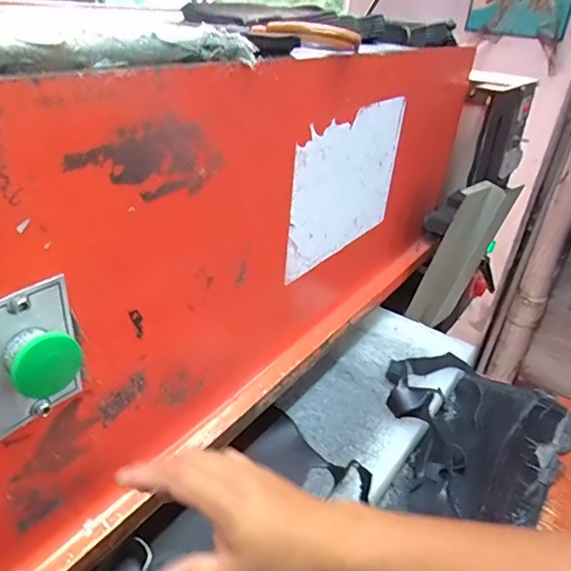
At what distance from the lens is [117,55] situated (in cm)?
28.7

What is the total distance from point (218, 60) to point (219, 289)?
187mm

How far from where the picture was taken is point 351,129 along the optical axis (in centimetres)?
53.0

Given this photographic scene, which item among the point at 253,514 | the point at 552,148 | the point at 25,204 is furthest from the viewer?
the point at 552,148

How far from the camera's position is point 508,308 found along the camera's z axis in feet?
6.34

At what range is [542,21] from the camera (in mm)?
1292

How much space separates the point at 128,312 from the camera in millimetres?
356

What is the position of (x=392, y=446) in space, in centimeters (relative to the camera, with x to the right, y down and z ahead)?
(12.4, 18.7, 58.4)

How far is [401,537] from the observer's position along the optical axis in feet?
1.09

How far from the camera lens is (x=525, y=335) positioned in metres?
1.93

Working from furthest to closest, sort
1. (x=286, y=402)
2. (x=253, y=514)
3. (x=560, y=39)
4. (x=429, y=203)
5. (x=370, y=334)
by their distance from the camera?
(x=560, y=39), (x=429, y=203), (x=370, y=334), (x=286, y=402), (x=253, y=514)

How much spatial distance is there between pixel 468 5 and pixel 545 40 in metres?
0.28

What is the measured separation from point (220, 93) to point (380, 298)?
1.619 ft

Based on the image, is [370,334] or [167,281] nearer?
[167,281]

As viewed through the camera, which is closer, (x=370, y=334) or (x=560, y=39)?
(x=370, y=334)

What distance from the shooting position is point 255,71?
0.37m

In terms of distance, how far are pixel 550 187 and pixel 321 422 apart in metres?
1.45

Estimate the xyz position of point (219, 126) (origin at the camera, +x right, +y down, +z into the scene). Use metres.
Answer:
(-0.047, -0.115, 0.363)

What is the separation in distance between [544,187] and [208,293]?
1.59 m

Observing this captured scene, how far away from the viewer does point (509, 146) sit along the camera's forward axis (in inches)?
36.93

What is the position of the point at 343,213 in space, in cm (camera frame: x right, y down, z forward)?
(6.9, -8.6, 59.9)

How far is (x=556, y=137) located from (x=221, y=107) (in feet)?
4.83

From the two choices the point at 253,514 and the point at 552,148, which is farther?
the point at 552,148
